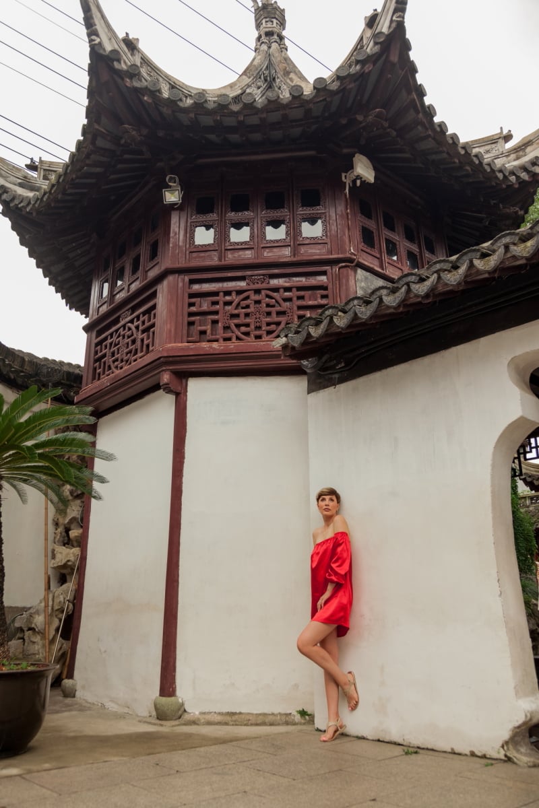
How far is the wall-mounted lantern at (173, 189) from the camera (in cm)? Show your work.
Edges: (173, 174), (173, 207)
Real span ≈ 38.9 cm
Span in pixels = 207 - 174 = 33 px
Focal length ≈ 640 px
Distance from the camera = focal length · real span / span in pixels = 640 · 38.9 / 33 = 754.4 cm
